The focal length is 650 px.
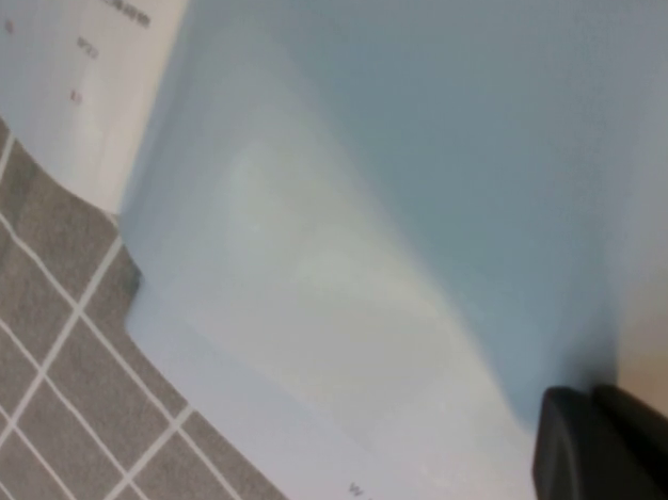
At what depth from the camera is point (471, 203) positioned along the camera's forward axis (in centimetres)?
12.3

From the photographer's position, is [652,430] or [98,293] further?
[98,293]

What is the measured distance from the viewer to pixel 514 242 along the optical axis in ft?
0.398

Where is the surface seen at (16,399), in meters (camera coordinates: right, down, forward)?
(-0.114, 0.054, 0.232)

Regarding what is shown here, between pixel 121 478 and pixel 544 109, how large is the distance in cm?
17.8

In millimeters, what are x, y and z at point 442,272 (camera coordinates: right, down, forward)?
(22, 4, 128)

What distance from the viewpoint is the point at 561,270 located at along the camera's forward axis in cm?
11.9

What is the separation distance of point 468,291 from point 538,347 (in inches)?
0.65

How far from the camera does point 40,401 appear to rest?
0.225 m

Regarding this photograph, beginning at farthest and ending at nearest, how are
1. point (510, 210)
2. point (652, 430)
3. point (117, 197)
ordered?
point (117, 197) → point (510, 210) → point (652, 430)

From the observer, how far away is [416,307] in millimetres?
133

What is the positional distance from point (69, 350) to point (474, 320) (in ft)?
0.451

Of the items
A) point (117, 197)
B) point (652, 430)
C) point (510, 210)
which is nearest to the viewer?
point (652, 430)

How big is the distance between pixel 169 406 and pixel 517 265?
11.6cm

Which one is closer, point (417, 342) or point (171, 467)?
point (417, 342)

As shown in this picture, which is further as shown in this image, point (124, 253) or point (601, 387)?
point (124, 253)

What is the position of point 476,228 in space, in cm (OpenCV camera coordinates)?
(2.7, -0.4, 12.3)

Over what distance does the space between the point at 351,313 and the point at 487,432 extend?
37 mm

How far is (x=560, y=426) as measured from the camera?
101 mm

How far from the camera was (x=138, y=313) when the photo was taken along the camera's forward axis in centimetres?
18.1

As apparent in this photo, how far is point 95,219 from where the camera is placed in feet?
0.591

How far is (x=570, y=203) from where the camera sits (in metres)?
0.116
